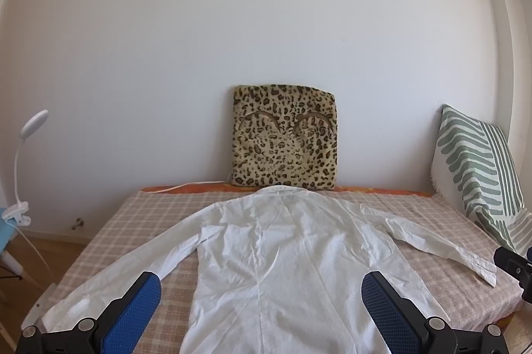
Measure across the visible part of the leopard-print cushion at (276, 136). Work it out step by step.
Actual size ≈ 36.1 cm
Edges: (232, 134), (337, 139)
Apparent size = √((337 − 232)² + (139 − 134)²) = 105 px
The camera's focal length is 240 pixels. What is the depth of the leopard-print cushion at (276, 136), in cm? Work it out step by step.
Depth = focal length × actual size / apparent size = 240 × 36.1 / 105 = 82.5 cm
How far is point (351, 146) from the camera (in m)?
0.862
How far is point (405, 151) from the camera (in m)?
0.871
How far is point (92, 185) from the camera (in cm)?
89.7
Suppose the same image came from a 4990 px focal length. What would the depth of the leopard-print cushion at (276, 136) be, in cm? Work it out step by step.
Depth = focal length × actual size / apparent size = 4990 × 36.1 / 105 = 1715.6 cm
